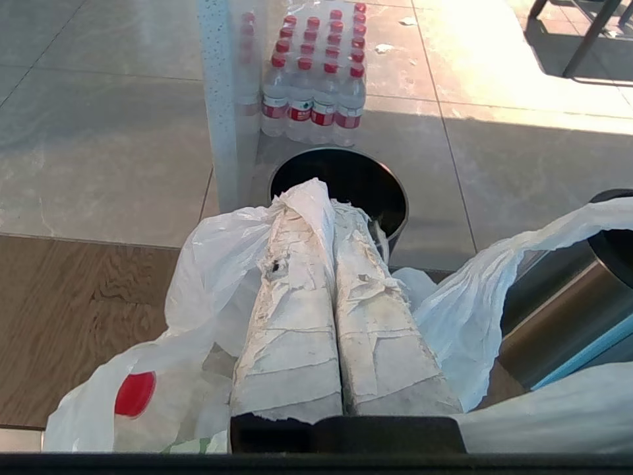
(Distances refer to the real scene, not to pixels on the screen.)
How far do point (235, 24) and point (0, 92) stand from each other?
3.191ft

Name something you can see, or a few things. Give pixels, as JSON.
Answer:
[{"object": "trash bag", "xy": [217, 278]}]

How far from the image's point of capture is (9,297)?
30.62 inches

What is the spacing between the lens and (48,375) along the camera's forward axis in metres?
0.703

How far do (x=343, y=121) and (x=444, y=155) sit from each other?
0.300 m

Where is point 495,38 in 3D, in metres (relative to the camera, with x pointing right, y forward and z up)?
(0.669, 1.648, 0.748)

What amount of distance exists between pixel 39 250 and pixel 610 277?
3.381ft

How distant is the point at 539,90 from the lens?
1453 mm

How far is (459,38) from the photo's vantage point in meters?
1.622

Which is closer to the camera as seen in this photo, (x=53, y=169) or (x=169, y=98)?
(x=53, y=169)

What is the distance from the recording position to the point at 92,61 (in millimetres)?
1281

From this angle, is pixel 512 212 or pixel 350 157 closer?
pixel 350 157

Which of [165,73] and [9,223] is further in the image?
[165,73]

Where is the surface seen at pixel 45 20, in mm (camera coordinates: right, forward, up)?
(-946, 1409, 761)

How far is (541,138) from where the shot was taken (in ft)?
4.223

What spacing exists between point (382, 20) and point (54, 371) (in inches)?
62.55

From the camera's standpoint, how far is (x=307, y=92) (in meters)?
1.042

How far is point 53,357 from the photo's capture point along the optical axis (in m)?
0.723
